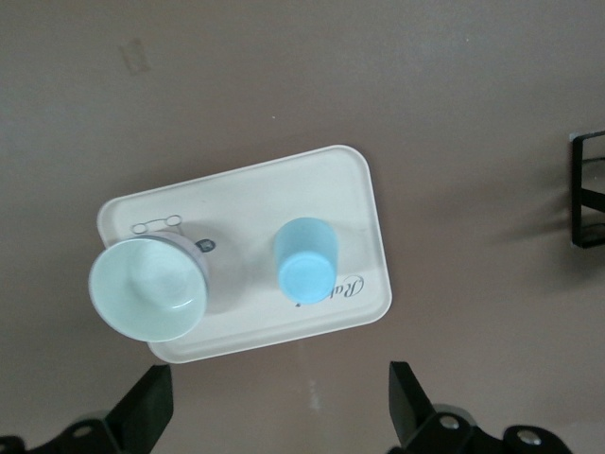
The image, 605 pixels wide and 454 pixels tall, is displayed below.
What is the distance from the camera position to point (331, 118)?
38.3 centimetres

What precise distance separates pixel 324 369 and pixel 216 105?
1.142 ft

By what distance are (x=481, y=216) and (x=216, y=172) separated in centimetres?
30.4

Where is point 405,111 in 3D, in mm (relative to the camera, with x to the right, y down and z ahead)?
(104, -125, 382)

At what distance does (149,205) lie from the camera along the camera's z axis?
40.6cm

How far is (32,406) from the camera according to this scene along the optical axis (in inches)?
19.24

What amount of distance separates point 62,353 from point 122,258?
186 mm

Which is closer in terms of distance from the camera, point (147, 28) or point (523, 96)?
point (147, 28)

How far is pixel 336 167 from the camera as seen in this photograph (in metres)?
0.396

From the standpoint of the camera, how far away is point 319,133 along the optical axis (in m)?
0.387

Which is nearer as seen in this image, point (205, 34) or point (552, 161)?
point (205, 34)

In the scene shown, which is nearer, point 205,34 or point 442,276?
point 205,34

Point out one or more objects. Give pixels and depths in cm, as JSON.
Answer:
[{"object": "white bowl", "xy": [148, 288], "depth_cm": 41.9}]

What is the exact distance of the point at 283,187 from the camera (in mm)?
402

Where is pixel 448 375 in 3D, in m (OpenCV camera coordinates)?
(0.192, 0.194, 0.488)

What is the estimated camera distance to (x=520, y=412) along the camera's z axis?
1.674 feet

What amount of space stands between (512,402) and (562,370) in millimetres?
79

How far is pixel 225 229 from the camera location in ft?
1.367
